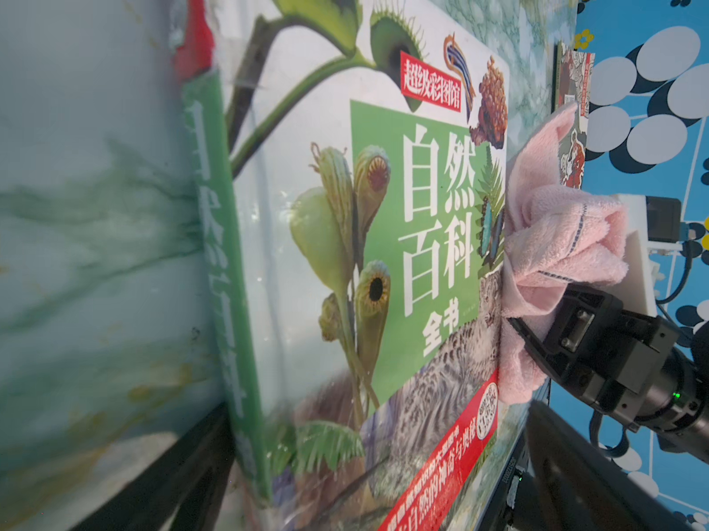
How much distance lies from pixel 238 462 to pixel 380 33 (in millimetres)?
136

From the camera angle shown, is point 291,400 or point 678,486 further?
point 678,486

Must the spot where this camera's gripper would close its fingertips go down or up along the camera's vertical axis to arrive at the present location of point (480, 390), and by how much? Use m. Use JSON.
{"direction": "down", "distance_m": 0.035}

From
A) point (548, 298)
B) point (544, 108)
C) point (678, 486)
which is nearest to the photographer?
point (548, 298)

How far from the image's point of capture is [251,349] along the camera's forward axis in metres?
0.08

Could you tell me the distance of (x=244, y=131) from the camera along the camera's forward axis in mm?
69

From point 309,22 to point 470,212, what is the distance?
12.0 cm

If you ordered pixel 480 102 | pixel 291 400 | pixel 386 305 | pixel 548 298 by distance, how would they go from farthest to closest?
pixel 548 298 > pixel 480 102 > pixel 386 305 > pixel 291 400

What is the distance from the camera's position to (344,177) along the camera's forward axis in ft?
0.30

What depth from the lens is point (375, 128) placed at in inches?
3.95

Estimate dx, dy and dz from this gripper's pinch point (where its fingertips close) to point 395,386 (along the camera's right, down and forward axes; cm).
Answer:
(1.0, 0.2, 2.9)

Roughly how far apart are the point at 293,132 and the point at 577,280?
0.22 metres

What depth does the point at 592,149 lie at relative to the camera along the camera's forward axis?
540 millimetres

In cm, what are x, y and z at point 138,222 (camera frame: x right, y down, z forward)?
(-5.2, -1.0, 7.5)

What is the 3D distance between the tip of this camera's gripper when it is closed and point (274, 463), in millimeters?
32

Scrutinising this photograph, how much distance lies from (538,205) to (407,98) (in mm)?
154

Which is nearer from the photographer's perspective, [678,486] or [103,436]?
[103,436]

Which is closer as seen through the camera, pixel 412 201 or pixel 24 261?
pixel 24 261

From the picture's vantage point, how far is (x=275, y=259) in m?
0.08

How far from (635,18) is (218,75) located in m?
0.77

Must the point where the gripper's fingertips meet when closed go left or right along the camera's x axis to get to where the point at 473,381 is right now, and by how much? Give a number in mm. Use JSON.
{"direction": "right", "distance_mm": 69}

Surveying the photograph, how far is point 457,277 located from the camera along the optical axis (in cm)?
15.8

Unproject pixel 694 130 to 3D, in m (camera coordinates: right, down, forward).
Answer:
(0.570, -0.212, 0.445)

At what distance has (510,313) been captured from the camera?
0.21m

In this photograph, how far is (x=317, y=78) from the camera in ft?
0.27

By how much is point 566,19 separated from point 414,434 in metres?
0.58

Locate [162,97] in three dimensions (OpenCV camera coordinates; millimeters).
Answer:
(-47, -39, 75)
